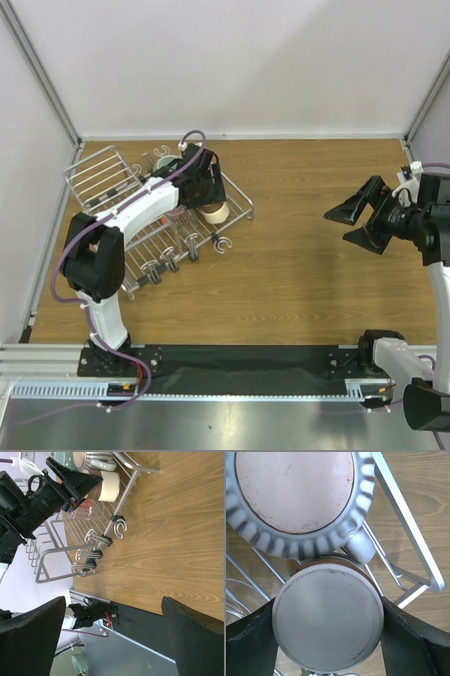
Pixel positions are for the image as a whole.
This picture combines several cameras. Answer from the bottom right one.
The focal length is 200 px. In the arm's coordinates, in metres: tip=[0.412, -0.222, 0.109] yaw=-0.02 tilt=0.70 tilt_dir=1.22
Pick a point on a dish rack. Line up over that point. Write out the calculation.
Dish rack: pixel (409, 523)
Going straight down, the gripper lands at: (330, 602)
Error right in the image: about 0.066 m
Error up in the image: about 0.056 m
Image right, in the arm's axes = (cos(yaw), sin(yaw)) = (cos(-0.02), sin(-0.02)) = (1.000, -0.020)
Image up, in the arm's axes = (-sin(yaw), cos(yaw)) = (0.020, 1.000)
Move = error right * image right + error up * image up = 0.066 * (1.000, -0.020) + 0.056 * (0.020, 1.000) = (0.067, 0.055) m
Target = tip + move = (0.412, -0.222) + (0.067, 0.055) = (0.479, -0.167) m
Distance to move = sqrt(0.067^2 + 0.055^2) = 0.087 m
Lined up already (within 0.02 m)? 0.087 >= 0.02, so no
